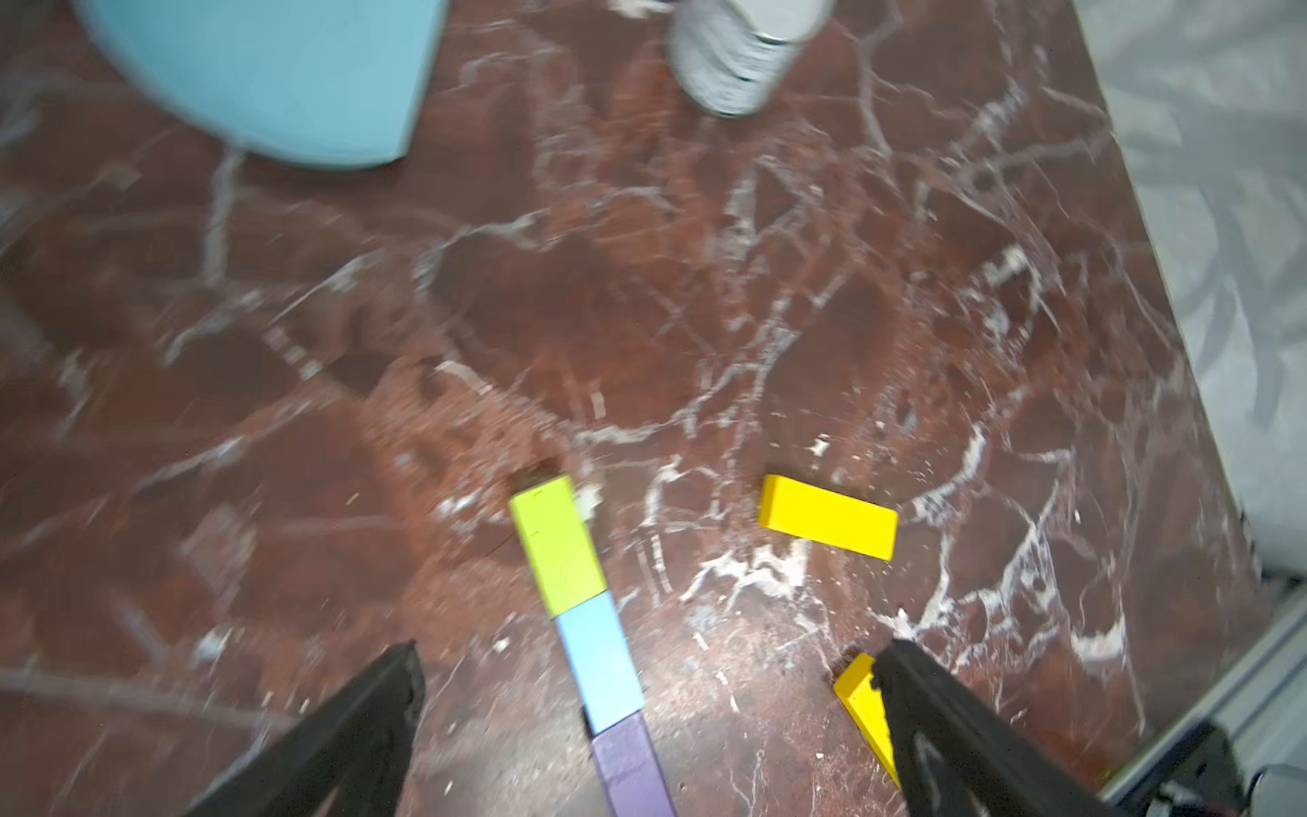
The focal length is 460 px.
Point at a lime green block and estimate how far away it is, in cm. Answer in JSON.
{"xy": [551, 529], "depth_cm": 23.4}
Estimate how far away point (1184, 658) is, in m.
0.387
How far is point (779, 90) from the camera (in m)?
0.317
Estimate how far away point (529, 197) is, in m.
0.261
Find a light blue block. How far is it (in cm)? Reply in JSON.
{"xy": [592, 634], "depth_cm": 23.5}
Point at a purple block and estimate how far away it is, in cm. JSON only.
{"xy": [623, 747], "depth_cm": 23.5}
